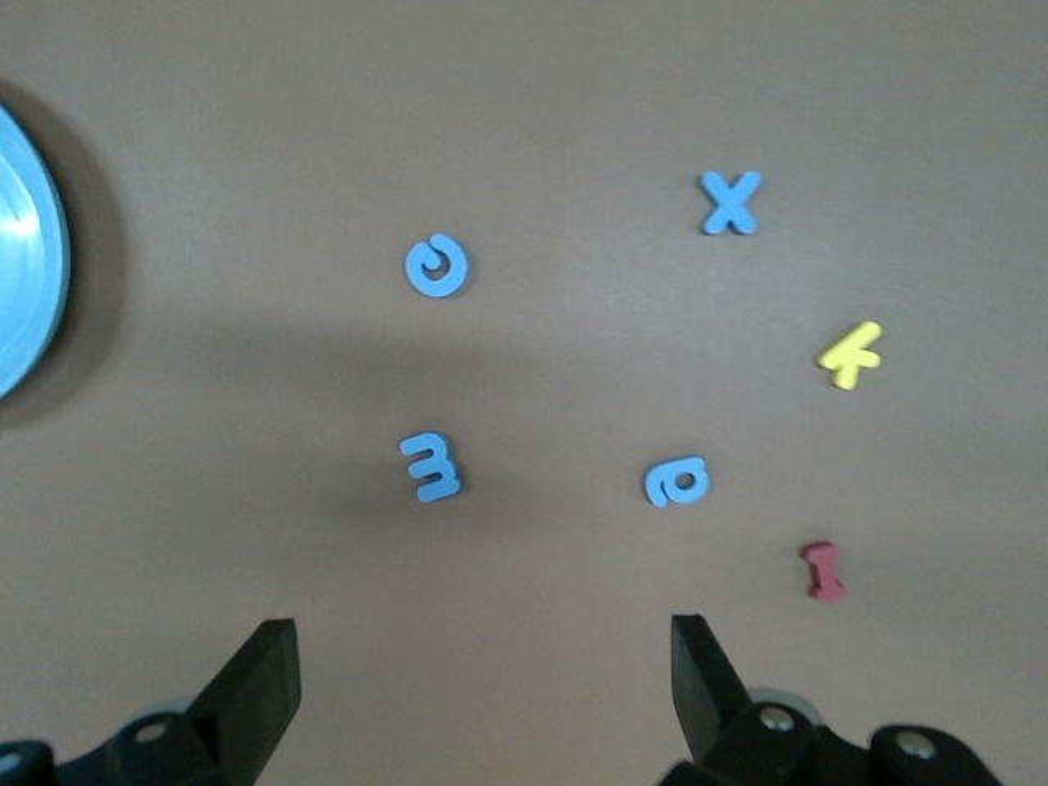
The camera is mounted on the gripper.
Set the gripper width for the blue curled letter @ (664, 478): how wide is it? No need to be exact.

3 centimeters

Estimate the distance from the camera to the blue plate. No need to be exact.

34 centimeters

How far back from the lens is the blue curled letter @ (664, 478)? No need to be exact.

34 centimeters

